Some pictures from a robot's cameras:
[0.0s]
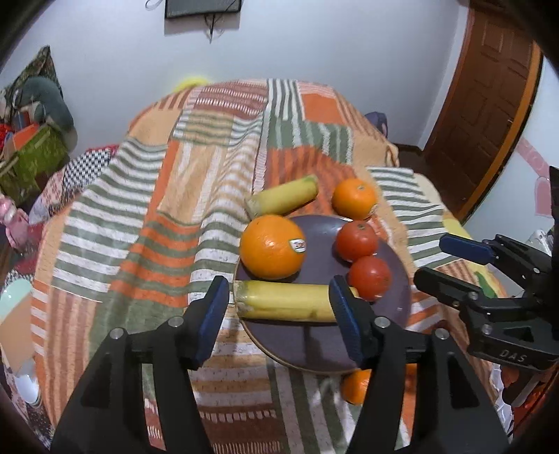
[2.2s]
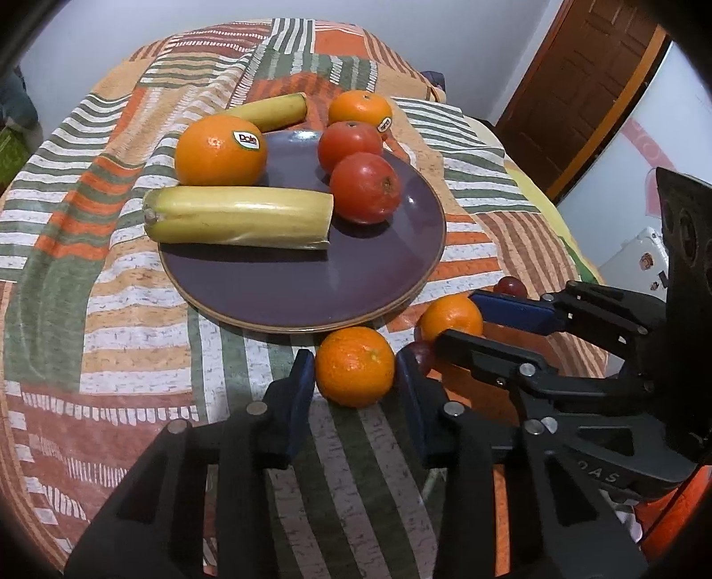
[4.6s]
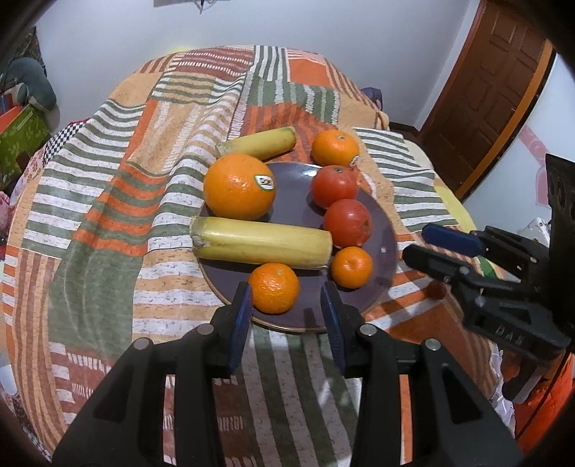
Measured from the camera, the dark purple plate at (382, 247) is 0.204 m away.
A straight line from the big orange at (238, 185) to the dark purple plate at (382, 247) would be 0.147 m long.
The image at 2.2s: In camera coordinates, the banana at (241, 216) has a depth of 0.127 m.
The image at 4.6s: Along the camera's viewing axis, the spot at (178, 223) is 0.184 m out.
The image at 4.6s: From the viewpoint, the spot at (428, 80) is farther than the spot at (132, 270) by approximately 1.165 m.
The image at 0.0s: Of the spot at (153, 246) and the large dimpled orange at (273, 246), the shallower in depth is the large dimpled orange at (273, 246).
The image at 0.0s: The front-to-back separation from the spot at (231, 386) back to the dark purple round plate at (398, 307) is 0.050 m.
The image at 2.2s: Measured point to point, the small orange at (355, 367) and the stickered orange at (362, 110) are 0.223 m apart.
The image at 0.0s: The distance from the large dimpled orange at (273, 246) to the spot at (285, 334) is 0.082 m.
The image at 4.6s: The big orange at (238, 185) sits 0.170 m from the camera.
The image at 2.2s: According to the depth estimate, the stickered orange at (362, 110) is 0.215 m from the camera.
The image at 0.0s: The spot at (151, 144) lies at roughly 0.332 m from the camera.
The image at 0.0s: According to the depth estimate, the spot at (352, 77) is 1.157 m from the camera.
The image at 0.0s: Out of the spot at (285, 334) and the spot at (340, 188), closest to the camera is the spot at (285, 334).
